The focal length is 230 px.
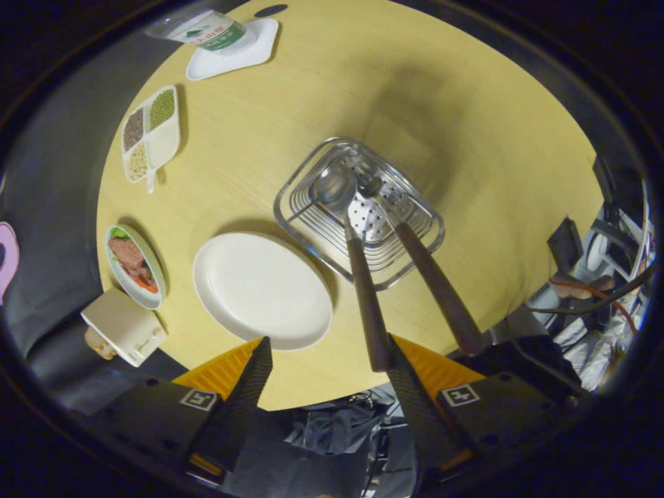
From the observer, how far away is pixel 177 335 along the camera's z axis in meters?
0.417

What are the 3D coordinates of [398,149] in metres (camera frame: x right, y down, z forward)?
(0.064, -0.113, 0.196)

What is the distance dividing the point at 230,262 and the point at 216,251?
25mm

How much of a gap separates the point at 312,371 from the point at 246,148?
0.426 metres

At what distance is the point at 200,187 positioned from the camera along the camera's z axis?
0.822 feet

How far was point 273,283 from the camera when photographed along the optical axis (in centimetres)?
28.1

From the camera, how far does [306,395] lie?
43.0 centimetres

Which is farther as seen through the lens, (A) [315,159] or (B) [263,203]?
(B) [263,203]

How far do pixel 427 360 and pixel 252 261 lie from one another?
23.4cm

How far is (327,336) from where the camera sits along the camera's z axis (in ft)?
1.026

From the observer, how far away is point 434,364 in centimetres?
9.5

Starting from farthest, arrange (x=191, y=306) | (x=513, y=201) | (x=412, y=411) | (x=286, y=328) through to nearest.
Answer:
(x=191, y=306) → (x=286, y=328) → (x=513, y=201) → (x=412, y=411)

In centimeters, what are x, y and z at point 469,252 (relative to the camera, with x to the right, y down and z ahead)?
(15.5, 0.2, 22.2)

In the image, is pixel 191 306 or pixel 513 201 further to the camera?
pixel 191 306

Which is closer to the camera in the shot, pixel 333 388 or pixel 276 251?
pixel 276 251

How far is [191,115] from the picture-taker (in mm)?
209

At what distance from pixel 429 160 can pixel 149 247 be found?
0.429m

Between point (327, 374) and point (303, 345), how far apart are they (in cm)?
13.6

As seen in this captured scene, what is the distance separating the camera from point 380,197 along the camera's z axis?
8.32 inches

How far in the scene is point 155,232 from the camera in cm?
29.4

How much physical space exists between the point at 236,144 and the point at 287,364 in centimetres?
42.0

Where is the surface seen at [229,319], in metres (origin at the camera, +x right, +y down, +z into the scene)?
(-0.157, 0.123, 0.307)

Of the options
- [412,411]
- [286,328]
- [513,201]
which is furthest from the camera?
[286,328]
